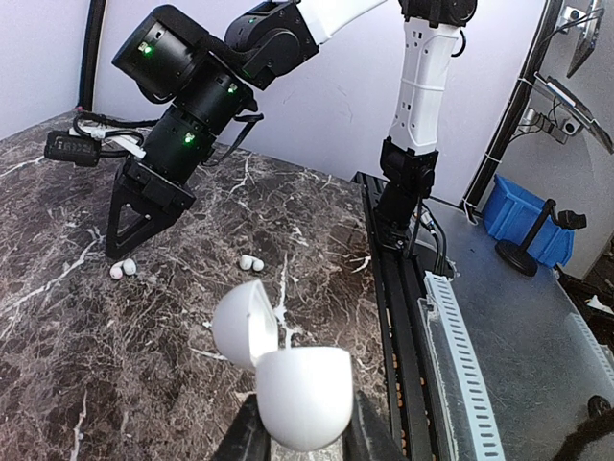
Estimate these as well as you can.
In this photo, of the surface at (501, 148) and the surface at (556, 217), the one closer to the camera is the surface at (556, 217).
